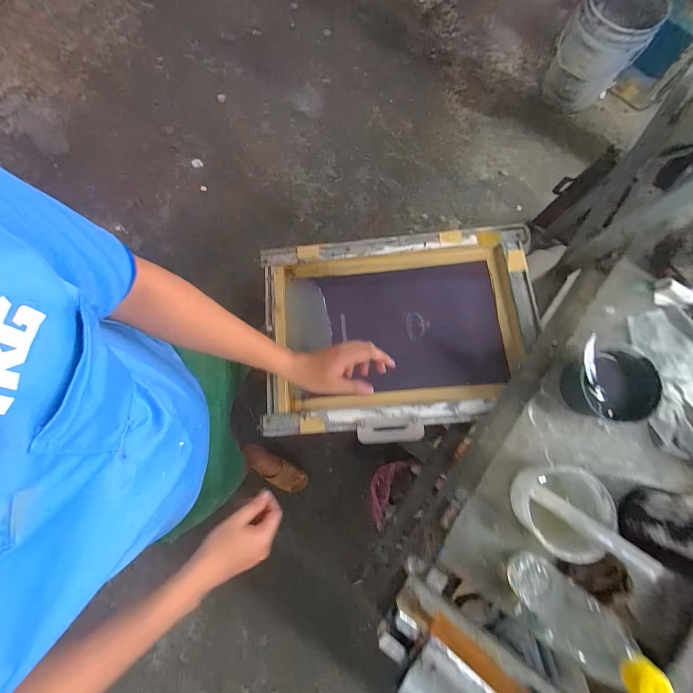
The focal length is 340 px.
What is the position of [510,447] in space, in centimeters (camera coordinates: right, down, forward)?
(25.2, 15.5, 51.9)

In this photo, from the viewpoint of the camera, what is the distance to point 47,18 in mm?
1573

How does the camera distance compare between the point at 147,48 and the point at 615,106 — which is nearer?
the point at 615,106

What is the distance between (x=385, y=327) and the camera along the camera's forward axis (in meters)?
0.71

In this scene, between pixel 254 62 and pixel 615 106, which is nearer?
pixel 615 106

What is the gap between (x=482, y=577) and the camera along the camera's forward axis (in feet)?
1.63

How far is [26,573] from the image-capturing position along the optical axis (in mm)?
207

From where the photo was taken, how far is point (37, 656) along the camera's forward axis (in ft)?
0.73

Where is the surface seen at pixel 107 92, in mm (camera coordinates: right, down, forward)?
(-1169, -1240, 1647)

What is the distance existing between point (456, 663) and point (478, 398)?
382mm

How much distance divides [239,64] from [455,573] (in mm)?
2183

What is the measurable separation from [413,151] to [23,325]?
5.450ft

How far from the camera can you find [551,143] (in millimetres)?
1383

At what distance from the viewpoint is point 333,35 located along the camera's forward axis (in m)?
1.61

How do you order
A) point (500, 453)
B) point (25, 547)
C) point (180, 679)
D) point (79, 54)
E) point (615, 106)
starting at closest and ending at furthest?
point (25, 547), point (500, 453), point (180, 679), point (615, 106), point (79, 54)

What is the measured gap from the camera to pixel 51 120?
5.351 feet

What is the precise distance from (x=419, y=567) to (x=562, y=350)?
0.43 meters

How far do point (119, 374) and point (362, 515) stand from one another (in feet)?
3.81

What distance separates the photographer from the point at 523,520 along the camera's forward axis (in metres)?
0.47

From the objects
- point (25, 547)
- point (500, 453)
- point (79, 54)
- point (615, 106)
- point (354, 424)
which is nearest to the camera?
point (25, 547)

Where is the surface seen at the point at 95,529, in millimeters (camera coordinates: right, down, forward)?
(-198, 144, 266)

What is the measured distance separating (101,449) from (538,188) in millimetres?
1702

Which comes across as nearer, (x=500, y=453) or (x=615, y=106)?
(x=500, y=453)
